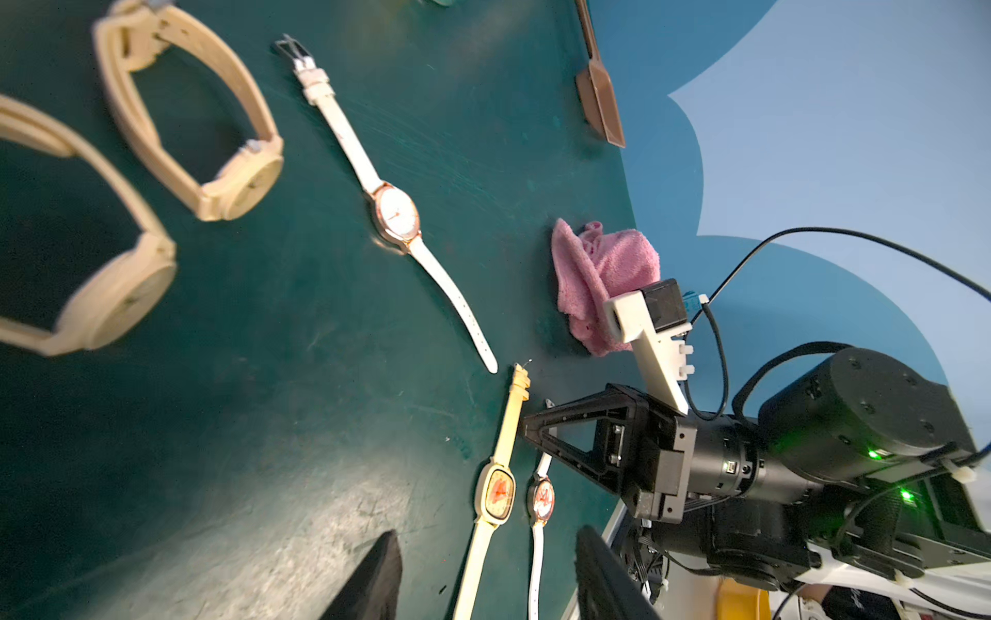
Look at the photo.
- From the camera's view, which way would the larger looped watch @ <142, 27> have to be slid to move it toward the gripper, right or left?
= right
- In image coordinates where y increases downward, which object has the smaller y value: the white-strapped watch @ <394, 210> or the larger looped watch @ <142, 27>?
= the larger looped watch
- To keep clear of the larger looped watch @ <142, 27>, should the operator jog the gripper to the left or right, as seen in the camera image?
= right
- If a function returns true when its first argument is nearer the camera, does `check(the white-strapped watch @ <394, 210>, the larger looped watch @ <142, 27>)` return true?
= no
